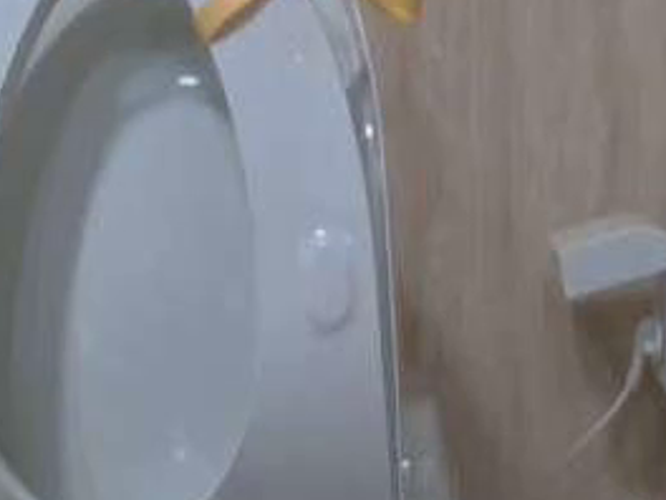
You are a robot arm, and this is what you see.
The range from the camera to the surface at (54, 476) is 25 in.
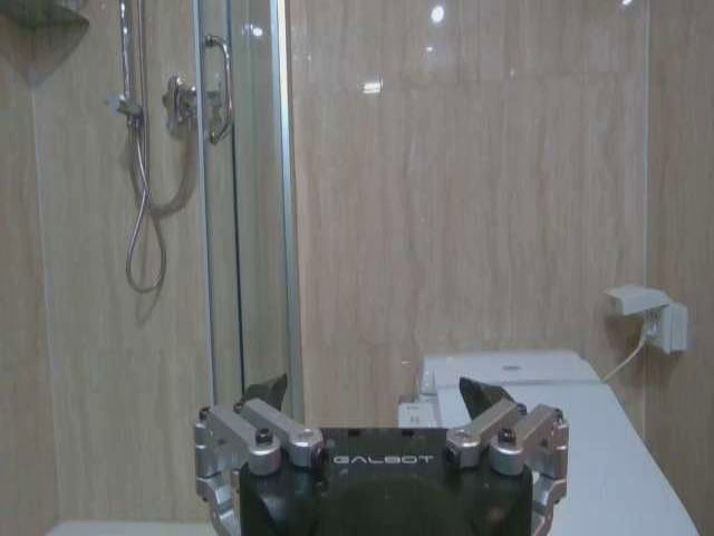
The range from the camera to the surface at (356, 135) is 45 in.
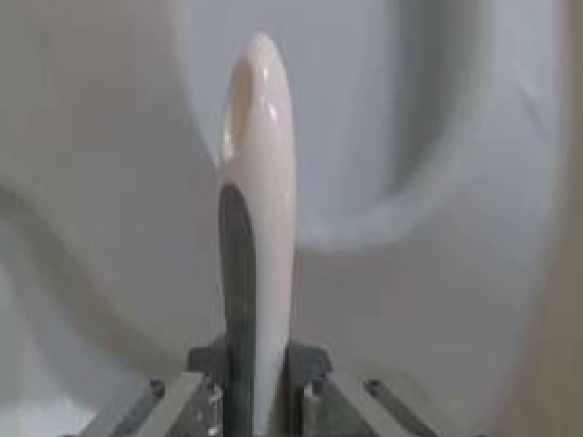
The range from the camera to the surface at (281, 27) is 15 in.
